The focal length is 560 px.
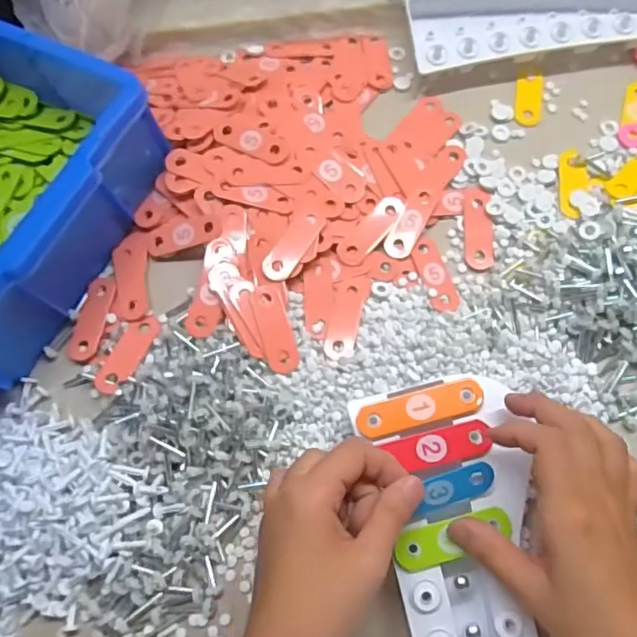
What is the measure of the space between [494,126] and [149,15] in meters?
0.34

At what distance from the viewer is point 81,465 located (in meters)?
0.40

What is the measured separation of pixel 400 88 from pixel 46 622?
0.50 meters

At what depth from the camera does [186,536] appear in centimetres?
38.1

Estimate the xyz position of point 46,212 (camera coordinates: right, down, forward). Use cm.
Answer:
(-17.6, -6.9, 39.2)

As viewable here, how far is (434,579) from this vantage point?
1.070ft

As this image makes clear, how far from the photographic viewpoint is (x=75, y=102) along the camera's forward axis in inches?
19.71

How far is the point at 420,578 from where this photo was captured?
1.075 feet

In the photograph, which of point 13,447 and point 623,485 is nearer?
point 623,485

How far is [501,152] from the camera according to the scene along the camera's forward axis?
472 millimetres

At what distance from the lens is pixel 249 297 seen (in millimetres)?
429

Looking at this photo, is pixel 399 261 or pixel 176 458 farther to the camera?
pixel 399 261

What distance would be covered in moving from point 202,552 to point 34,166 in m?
0.34

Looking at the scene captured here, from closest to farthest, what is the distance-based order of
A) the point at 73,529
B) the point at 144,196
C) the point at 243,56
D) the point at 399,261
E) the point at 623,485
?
1. the point at 623,485
2. the point at 73,529
3. the point at 399,261
4. the point at 144,196
5. the point at 243,56

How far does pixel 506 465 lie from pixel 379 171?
258 mm

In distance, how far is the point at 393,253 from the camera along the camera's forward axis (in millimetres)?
442

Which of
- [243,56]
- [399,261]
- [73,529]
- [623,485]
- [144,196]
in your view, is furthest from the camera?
[243,56]

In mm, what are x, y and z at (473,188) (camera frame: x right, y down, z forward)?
(131, -109, 456)

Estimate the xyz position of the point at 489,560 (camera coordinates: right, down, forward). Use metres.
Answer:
(0.098, 0.138, 0.305)

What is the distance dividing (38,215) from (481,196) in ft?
1.06

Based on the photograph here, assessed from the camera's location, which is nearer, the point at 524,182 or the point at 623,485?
the point at 623,485

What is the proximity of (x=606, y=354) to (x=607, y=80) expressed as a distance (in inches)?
10.37

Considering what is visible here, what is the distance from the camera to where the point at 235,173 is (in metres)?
0.46
